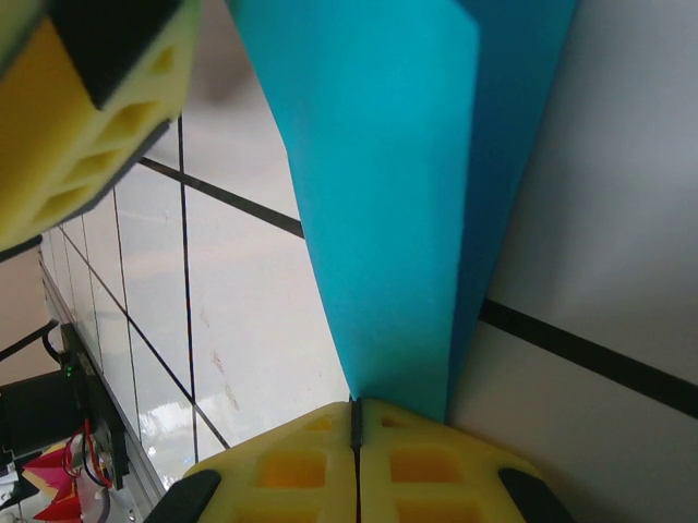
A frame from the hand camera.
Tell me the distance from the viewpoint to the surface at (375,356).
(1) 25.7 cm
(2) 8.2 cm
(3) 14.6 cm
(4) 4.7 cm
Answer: 2
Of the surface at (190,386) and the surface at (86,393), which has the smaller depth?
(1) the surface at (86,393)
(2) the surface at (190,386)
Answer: 2
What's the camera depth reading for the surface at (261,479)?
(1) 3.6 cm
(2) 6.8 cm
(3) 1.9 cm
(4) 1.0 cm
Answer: 2
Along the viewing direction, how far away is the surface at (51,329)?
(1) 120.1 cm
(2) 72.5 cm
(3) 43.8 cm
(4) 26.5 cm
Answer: 3
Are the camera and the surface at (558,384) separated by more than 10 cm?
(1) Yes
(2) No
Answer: 2
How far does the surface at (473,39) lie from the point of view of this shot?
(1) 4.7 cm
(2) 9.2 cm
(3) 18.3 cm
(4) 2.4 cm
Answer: 1
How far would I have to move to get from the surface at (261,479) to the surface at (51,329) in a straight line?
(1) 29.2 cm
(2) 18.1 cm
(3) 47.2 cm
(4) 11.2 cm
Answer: 3
